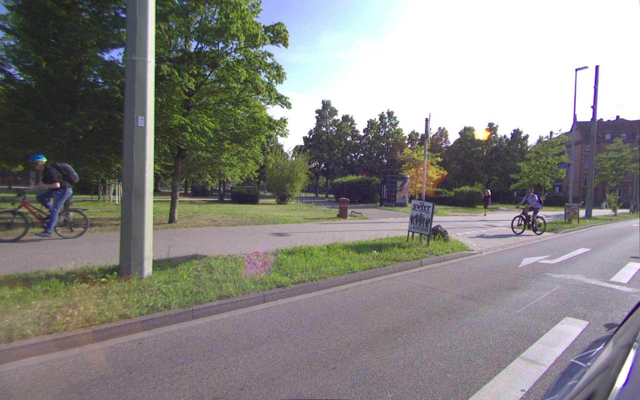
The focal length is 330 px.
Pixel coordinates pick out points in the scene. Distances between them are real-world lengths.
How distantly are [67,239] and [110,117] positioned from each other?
11716mm

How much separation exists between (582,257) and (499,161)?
54478mm

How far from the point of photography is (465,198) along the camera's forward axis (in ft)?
119

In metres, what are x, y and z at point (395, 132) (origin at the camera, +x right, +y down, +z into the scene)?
(11.94, -9.14, 49.27)

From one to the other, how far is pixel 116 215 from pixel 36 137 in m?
5.48

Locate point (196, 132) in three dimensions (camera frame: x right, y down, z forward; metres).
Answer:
(-4.26, -2.20, 11.81)

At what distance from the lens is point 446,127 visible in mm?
53986

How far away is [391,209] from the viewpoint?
77.5 ft

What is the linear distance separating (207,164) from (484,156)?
53669 mm

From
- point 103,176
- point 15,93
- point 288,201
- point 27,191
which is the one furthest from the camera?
point 103,176

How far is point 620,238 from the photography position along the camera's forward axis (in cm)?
1244

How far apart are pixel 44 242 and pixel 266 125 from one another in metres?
7.06

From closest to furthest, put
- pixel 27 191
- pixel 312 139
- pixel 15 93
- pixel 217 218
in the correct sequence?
pixel 27 191
pixel 15 93
pixel 217 218
pixel 312 139

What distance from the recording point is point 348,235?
10.0 metres

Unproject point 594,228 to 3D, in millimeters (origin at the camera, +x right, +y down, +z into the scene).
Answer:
(13822, 1537, 16405)

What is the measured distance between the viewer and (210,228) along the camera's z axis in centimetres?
987

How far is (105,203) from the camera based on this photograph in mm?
20941

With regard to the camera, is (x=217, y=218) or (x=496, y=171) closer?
(x=217, y=218)

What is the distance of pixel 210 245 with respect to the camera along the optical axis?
7412mm

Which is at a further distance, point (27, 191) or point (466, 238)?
point (466, 238)

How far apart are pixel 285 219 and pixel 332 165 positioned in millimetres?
34186

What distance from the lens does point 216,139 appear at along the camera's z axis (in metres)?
12.1

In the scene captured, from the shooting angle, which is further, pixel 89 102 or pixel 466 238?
pixel 466 238
